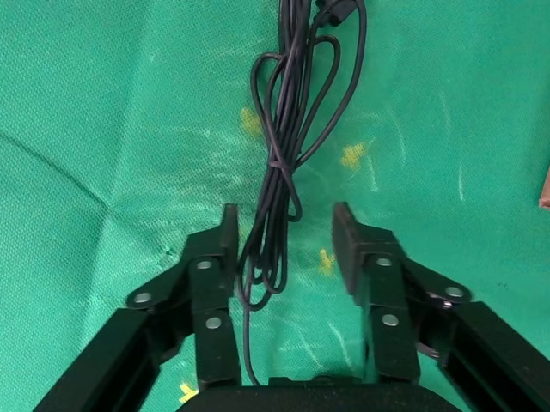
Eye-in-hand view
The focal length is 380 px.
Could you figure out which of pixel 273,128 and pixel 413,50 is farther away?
Pixel 413,50
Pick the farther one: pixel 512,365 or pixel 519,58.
Pixel 519,58
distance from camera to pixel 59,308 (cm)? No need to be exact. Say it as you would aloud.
Eighteen centimetres
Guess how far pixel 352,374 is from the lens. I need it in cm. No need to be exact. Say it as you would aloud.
Twenty-three centimetres
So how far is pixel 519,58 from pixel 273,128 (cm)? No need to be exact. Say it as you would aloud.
Fifteen centimetres
